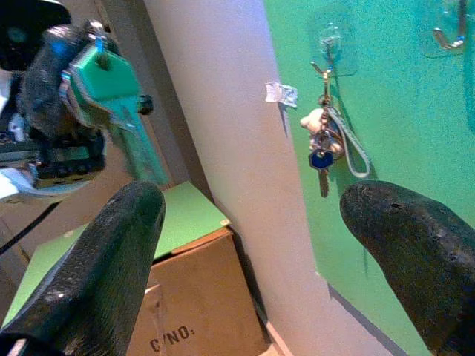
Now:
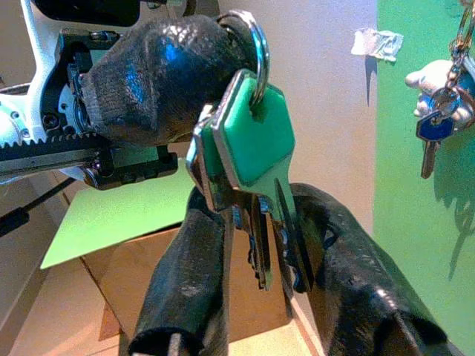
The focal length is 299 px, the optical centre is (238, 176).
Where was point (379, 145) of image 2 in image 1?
[299, 173]
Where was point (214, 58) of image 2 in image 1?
moved
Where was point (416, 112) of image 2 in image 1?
[310, 147]
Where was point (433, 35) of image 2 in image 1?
[312, 90]
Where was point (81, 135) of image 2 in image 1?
moved
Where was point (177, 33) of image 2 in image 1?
moved
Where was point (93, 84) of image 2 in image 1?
moved
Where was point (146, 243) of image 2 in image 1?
hidden
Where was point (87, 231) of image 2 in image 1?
hidden
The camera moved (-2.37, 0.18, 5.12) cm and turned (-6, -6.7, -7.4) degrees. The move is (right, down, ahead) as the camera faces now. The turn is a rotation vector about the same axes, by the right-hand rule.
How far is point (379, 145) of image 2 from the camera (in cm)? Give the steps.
Match in image 1: (299, 173)
Lens distortion: small
Without the rotation = (299, 173) rotated by (6, 6.7, 7.4) degrees = (339, 152)
Parallax in x = 339 − 379 = -40 px
Pixels from centre = 339 − 238 = 101 px
Depth = (focal length × move right − pixels from centre × move ahead) ÷ parallax = (299 × (-2.37) − 101 × 5.12) ÷ (-40) = (-708.63 − 517.12) ÷ (-40) = -1225.75 ÷ (-40) = 30.6 cm
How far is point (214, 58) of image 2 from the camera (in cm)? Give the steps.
Match in image 1: it moved, so can't triangulate
Depth by eye ≈ 6.5 cm
